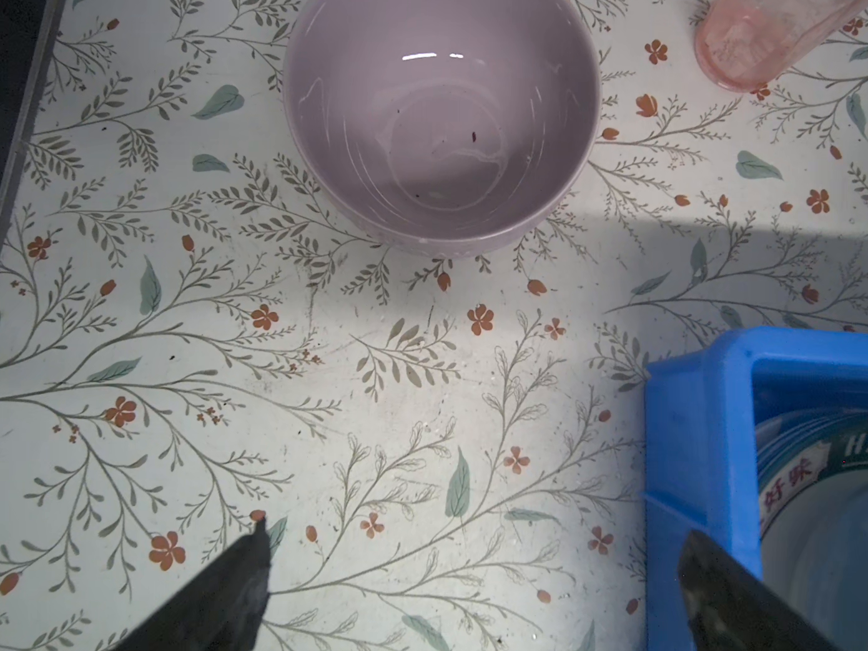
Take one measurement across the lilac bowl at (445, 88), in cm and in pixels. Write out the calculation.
Real span ≈ 15.6 cm
Opposite edges: (284, 99), (599, 99)
Span in pixels = 599 - 284 = 315 px
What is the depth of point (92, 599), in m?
0.221
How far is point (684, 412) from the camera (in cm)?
19.4
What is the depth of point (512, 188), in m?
0.253
